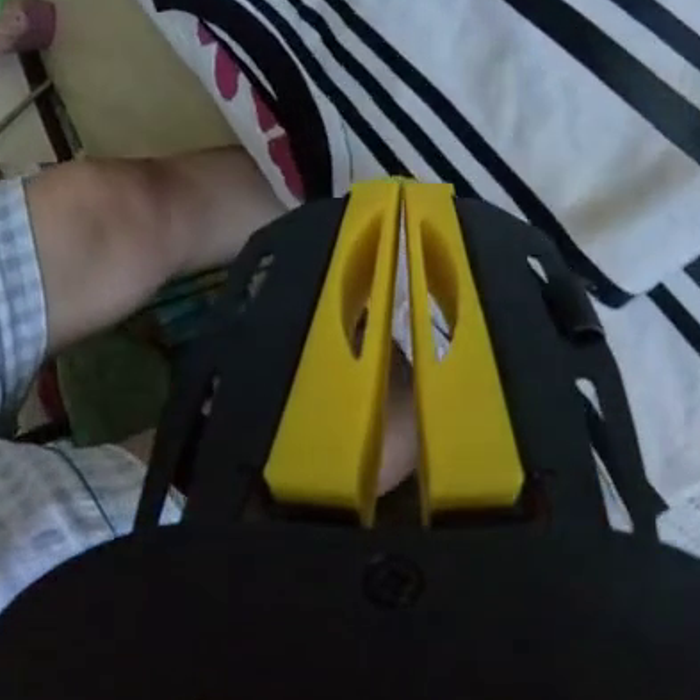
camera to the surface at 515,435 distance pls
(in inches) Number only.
2.7

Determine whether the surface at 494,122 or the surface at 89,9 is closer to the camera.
surface at 494,122

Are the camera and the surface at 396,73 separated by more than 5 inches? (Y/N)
Y

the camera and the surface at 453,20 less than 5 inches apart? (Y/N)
N

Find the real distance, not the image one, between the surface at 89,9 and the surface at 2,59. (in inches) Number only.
17.3

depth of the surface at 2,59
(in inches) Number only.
52.9

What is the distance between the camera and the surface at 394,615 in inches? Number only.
2.0

